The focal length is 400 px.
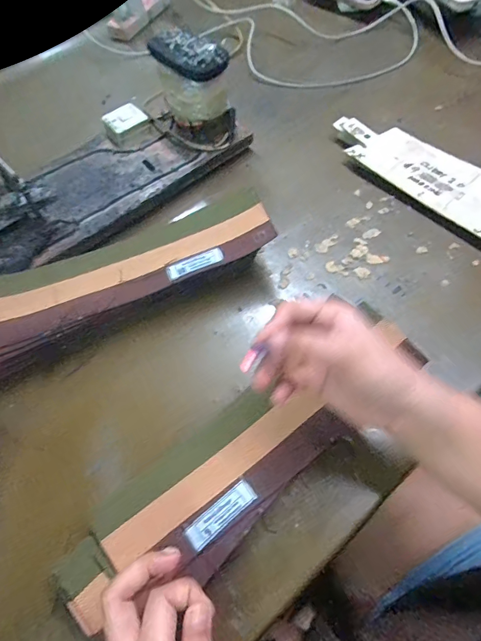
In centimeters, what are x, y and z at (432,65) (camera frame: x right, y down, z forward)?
(29.2, -38.9, 60.8)

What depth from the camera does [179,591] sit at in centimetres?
24.3

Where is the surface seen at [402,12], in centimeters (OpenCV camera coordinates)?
(25.8, -49.3, 63.8)

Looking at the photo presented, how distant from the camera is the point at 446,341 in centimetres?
38.6

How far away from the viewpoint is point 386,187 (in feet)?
1.55

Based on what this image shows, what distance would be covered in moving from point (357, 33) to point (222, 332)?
1.938 feet

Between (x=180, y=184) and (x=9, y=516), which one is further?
(x=180, y=184)

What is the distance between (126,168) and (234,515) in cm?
41.0

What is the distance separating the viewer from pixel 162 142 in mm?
513

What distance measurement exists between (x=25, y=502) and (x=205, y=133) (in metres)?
0.45

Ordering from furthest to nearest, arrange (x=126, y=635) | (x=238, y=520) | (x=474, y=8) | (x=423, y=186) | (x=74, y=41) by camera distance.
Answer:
(x=74, y=41)
(x=474, y=8)
(x=423, y=186)
(x=238, y=520)
(x=126, y=635)

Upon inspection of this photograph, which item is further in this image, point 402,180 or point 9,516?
point 402,180

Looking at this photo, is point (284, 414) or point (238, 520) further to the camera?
point (284, 414)

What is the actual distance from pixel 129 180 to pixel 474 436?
438 millimetres

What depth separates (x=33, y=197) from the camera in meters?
0.41

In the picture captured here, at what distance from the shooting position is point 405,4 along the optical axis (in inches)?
24.82

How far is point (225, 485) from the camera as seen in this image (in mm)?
316

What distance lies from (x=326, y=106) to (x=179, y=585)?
1.925 ft

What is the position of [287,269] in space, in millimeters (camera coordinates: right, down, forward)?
(51, -55, 434)

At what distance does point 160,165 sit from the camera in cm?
49.1

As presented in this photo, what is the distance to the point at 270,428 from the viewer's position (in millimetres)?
328

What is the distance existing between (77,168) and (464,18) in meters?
0.59

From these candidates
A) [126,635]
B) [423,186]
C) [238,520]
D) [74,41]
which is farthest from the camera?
[74,41]
